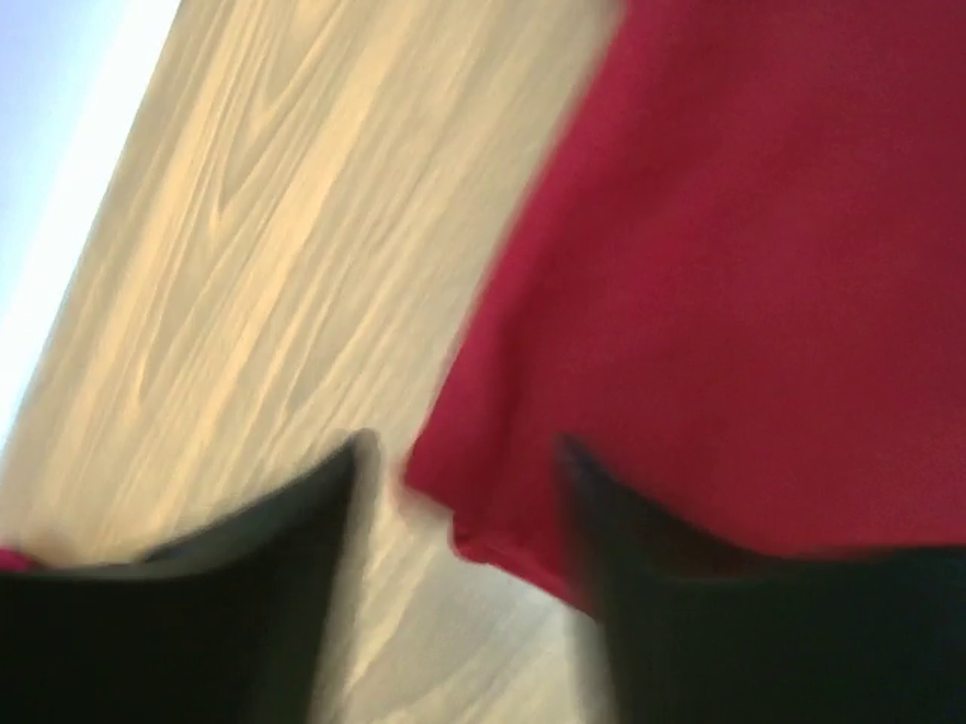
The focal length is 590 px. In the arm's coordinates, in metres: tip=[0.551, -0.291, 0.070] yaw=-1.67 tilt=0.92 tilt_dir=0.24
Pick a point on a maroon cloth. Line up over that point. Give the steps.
Maroon cloth: at (722, 300)
Where the gripper would land: (509, 428)
Error right in the image ≈ 0.060 m
Error up in the image ≈ 0.035 m
Image right, in the arm's axes = (cos(yaw), sin(yaw)) = (cos(-1.67), sin(-1.67)) = (-0.099, -0.995)
Image up, in the arm's axes = (-sin(yaw), cos(yaw)) = (0.995, -0.099)
Move = error right × image right + error up × image up = 0.060 × (-0.099, -0.995) + 0.035 × (0.995, -0.099) = (0.029, -0.063) m
Target = tip + move = (0.551, -0.291) + (0.029, -0.063) = (0.580, -0.354) m
Distance to move = √(0.029² + (-0.063)²) = 0.069 m
Lined up to begin with (within 0.02 m)? 0.069 ≥ 0.02, so no
